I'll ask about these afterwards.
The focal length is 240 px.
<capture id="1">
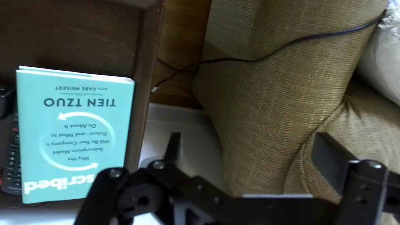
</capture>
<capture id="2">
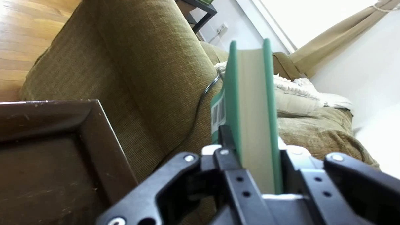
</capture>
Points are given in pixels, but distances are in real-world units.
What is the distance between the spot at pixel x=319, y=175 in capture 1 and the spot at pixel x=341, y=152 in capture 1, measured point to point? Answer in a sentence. I'd say 35.6 centimetres.
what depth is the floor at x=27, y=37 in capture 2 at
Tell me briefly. Somewhere near 112.7 centimetres.
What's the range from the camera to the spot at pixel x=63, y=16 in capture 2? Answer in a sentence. It's roughly 138.2 centimetres from the lens.
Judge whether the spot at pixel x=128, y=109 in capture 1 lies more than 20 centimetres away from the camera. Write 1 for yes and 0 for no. 1
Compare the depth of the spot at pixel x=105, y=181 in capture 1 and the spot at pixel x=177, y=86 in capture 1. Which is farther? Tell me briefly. Farther: the spot at pixel x=177, y=86 in capture 1
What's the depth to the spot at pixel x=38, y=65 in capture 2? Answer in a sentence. The depth is 82.3 centimetres.
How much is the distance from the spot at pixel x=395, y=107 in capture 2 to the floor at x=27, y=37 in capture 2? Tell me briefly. Approximately 270.0 centimetres.
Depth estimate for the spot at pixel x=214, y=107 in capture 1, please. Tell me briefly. 82.8 centimetres or so.
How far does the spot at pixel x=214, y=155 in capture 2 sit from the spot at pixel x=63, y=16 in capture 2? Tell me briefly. Best guess: 158.5 centimetres.
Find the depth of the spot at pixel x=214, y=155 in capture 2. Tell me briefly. Around 12.6 centimetres.
